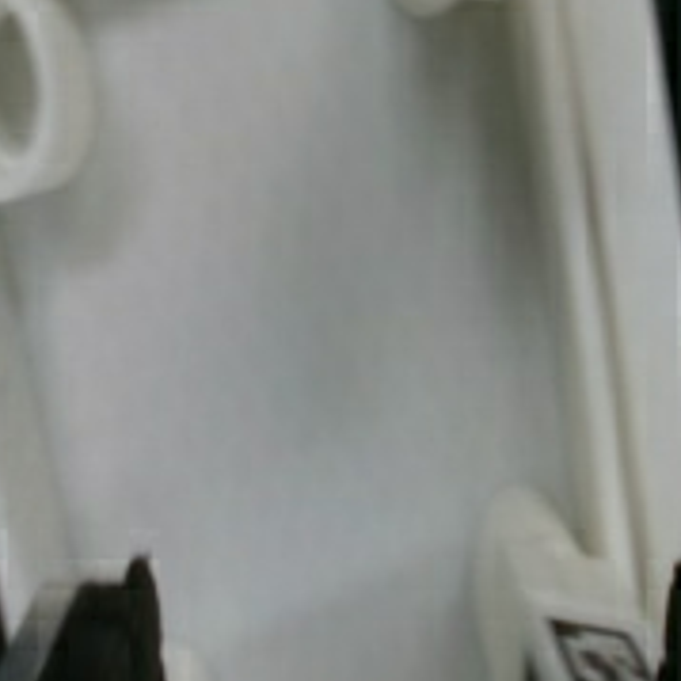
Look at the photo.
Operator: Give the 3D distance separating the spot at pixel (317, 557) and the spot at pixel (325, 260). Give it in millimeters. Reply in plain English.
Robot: Looks like 52 millimeters.
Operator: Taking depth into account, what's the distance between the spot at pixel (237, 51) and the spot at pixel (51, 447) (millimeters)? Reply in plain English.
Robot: 85 millimeters or so.
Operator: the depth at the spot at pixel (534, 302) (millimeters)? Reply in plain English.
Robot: It's 176 millimeters away.
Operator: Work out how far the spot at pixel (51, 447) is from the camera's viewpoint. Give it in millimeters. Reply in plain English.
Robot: 184 millimeters from the camera.
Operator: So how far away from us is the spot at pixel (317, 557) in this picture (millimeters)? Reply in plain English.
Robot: About 186 millimeters.
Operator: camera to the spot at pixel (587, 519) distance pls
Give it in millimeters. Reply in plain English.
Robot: It's 167 millimeters away.
